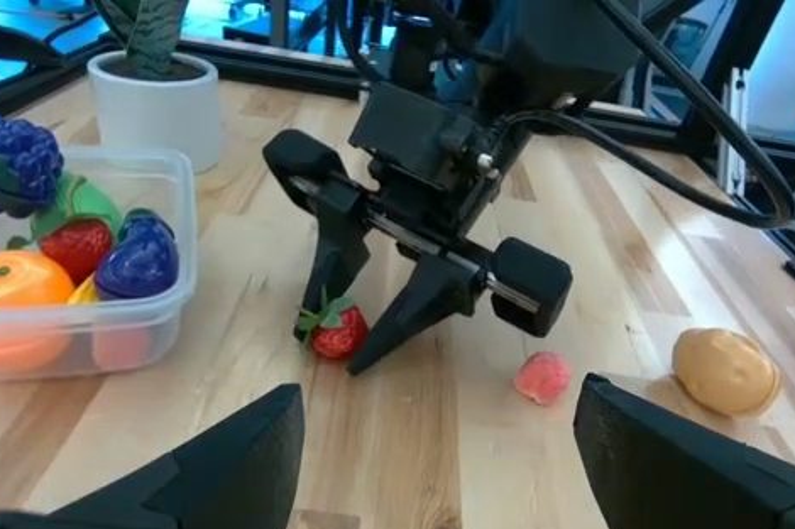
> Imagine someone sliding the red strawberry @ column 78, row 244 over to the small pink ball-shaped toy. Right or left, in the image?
Right
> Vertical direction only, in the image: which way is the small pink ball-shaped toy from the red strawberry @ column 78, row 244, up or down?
Down
